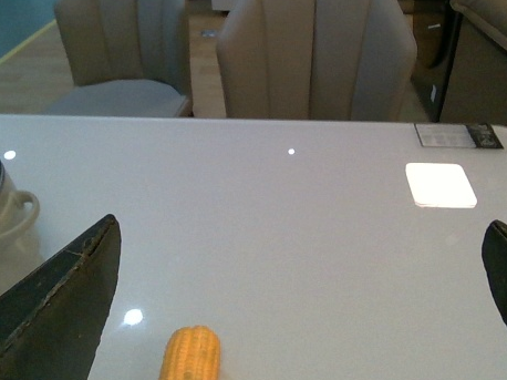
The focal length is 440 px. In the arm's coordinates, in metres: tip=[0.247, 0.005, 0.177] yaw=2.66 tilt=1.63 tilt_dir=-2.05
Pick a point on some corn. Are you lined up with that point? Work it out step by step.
Corn: at (192, 356)
Spot straight below the gripper: below the image
Gap right in the image ≈ -0.081 m
Gap up in the image ≈ 0.177 m
Image right, in the arm's axes = (cos(yaw), sin(yaw)) = (cos(2.66), sin(2.66)) = (-0.886, 0.463)
Image up, in the arm's axes = (-sin(yaw), cos(yaw)) = (-0.463, -0.886)
Move = gap right · image right + gap up · image up = -0.081 · (-0.886, 0.463) + 0.177 · (-0.463, -0.886) = (-0.010, -0.194) m
Target = tip + move = (0.247, 0.005) + (-0.010, -0.194) = (0.237, -0.189) m
Distance to move = √((-0.010)² + (-0.194)²) = 0.194 m
Lined up (within 0.02 m)? 0.194 ≥ 0.02, so no
